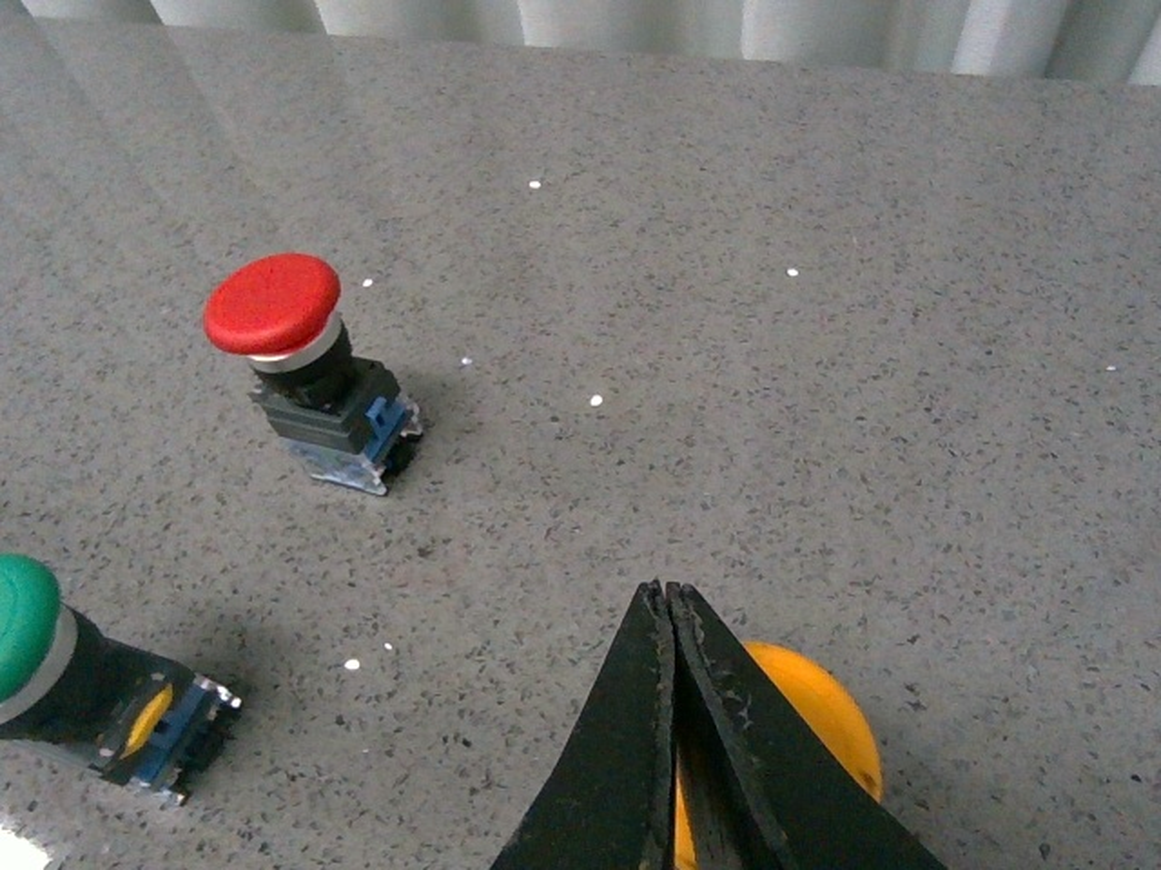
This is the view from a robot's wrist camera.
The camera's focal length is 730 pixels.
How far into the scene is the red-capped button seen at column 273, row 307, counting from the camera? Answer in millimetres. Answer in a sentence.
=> The red-capped button seen at column 273, row 307 has a depth from the camera of 200 millimetres.
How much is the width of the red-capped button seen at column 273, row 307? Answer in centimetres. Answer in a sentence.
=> In reality, the red-capped button seen at column 273, row 307 is 3.7 centimetres wide.
